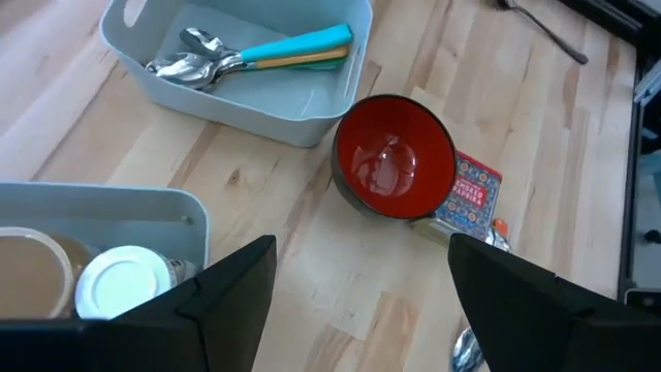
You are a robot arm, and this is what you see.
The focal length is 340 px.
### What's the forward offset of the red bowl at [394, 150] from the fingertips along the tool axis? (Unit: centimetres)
about 22.0 cm

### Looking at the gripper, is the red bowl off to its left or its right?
right

